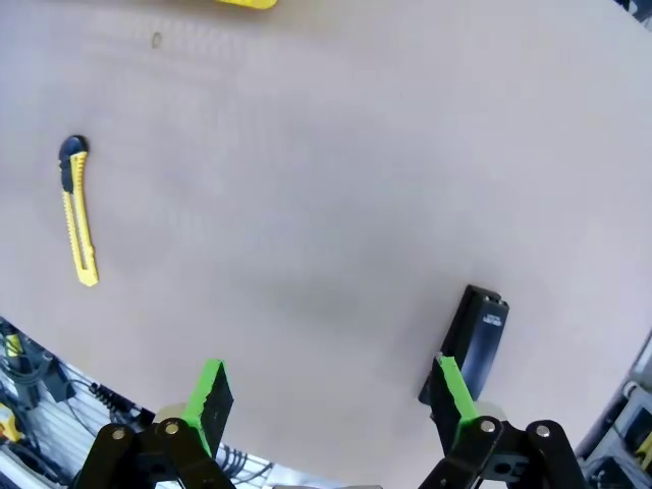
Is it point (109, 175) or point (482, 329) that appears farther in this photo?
point (109, 175)

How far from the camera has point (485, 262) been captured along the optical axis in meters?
0.293

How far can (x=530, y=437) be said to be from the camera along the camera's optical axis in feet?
0.277

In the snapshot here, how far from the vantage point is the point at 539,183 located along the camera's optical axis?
0.277 metres

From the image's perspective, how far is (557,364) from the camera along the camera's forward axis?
1.024 feet

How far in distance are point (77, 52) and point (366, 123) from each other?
293mm

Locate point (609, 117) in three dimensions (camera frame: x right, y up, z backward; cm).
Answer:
(26.9, 12.8, -25.9)

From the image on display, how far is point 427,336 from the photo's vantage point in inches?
12.19

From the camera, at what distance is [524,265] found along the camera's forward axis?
29.3 centimetres

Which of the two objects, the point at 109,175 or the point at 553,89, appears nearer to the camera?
the point at 553,89

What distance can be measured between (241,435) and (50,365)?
0.427 metres

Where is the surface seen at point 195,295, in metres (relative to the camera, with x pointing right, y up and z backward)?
(-0.116, -0.039, -0.311)

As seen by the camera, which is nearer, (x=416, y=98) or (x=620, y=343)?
(x=416, y=98)

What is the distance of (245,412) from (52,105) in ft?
1.209

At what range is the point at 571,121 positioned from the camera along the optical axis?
0.263 metres

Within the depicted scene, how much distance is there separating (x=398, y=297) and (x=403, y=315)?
0.017 meters

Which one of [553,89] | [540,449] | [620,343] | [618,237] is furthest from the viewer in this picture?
[620,343]

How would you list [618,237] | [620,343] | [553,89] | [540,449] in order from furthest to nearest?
[620,343] > [618,237] > [553,89] > [540,449]

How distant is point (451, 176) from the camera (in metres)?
0.280

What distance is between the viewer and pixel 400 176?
0.925 ft

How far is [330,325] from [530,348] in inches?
7.67

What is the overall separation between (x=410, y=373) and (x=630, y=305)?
0.841 feet

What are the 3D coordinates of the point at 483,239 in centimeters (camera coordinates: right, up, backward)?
(13.1, 1.0, -28.9)
